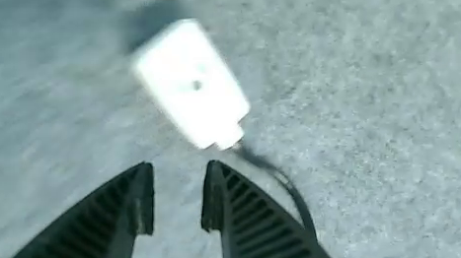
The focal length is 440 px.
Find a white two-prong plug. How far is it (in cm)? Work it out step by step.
Location: (181, 68)
Edges: (157, 34), (235, 143)
Size in the image = √((235 - 157)² + (143 - 34)²) = 134 px
True size ≈ 6.6 cm
Distance = focal length · true size / size in the image = 440 · 6.6 / 134 = 21.7 cm
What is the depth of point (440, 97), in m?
0.261
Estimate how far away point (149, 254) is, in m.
0.206
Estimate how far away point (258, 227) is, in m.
0.101
